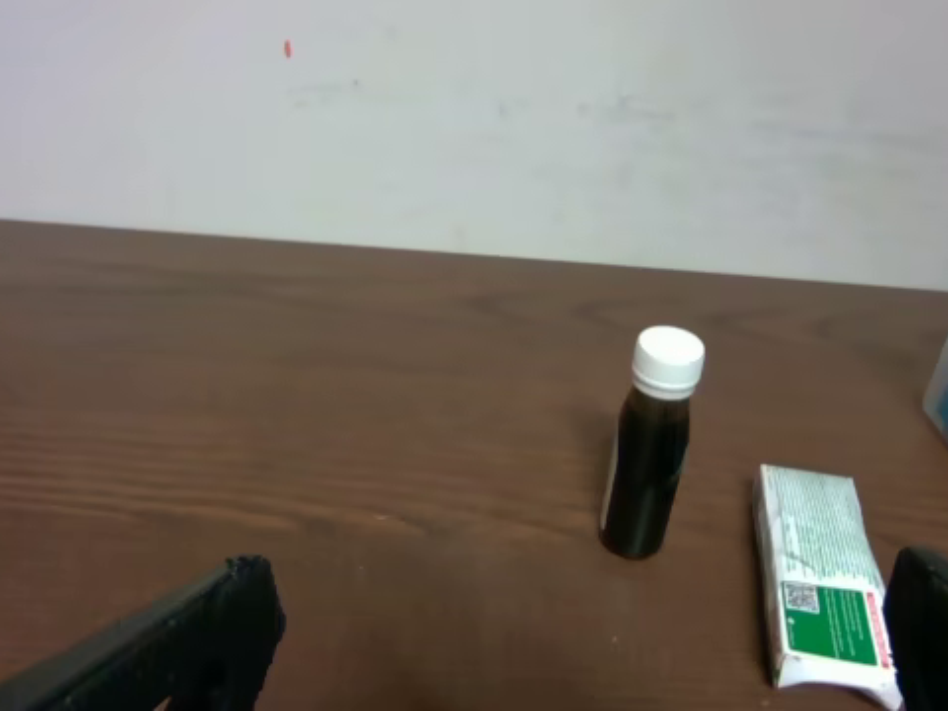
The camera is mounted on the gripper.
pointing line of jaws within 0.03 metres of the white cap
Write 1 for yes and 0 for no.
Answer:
0
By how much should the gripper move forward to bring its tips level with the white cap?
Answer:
about 0.175 metres
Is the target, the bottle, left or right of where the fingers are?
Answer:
right
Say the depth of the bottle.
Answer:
about 0.281 metres
